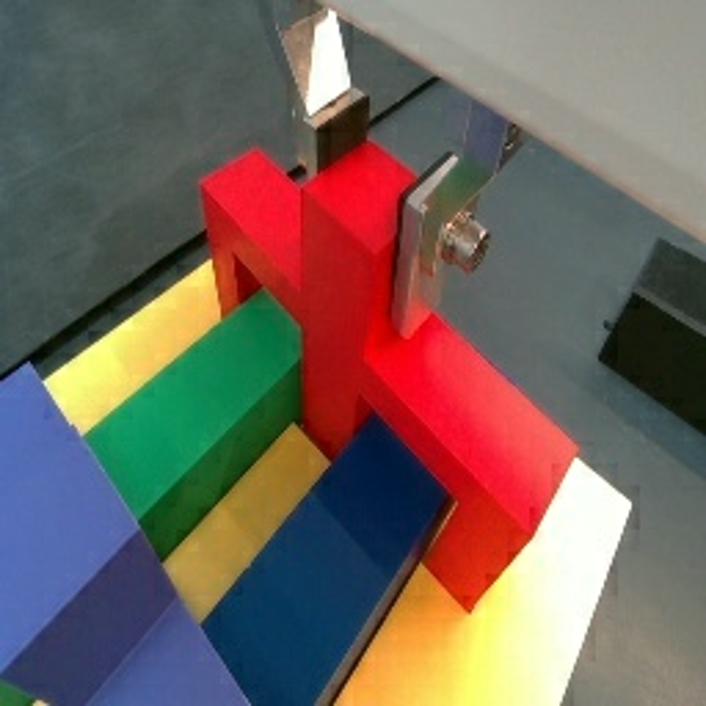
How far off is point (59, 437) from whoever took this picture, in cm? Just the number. 14.0
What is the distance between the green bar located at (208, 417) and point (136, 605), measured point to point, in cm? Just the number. 6.8
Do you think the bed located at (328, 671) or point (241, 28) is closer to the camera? bed not visible
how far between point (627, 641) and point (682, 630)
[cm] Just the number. 3.0
